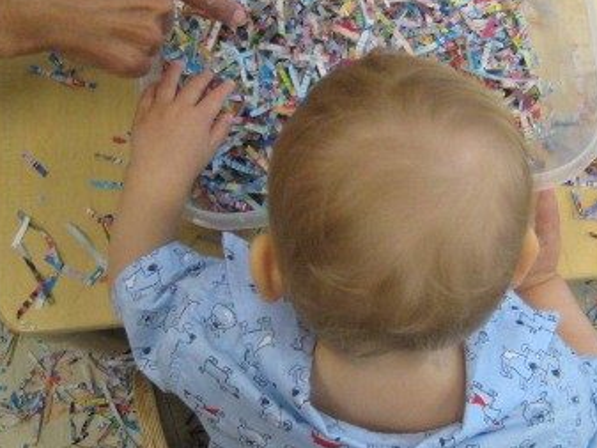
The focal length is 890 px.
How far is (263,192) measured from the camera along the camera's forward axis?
37.9 inches

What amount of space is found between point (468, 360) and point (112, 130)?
46 cm

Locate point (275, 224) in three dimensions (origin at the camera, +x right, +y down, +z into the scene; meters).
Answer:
(-0.02, 0.00, 0.70)

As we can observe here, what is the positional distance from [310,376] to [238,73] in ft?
1.15

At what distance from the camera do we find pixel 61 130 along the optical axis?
3.24ft

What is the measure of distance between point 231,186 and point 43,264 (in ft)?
0.71

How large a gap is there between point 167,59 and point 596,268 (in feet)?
1.70

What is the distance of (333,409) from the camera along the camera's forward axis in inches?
32.7

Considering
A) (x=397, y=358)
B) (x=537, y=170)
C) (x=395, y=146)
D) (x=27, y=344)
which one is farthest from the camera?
(x=27, y=344)

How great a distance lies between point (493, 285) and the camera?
2.20 ft

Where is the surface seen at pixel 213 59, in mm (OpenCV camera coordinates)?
(-94, -181, 986)

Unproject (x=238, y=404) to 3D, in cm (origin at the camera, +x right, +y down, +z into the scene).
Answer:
(-6, 17, 85)

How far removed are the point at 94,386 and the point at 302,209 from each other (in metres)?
1.06

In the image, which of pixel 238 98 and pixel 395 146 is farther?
pixel 238 98

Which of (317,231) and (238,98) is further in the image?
(238,98)

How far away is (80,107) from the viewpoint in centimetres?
99

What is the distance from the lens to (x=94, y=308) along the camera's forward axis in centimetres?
96

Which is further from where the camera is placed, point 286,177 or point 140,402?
point 140,402

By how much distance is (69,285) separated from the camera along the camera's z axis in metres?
0.96

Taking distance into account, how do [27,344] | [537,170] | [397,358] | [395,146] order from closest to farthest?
[395,146]
[397,358]
[537,170]
[27,344]

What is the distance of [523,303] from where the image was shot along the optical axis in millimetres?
935

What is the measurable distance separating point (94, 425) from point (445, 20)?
39.6 inches

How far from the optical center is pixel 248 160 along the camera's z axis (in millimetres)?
974
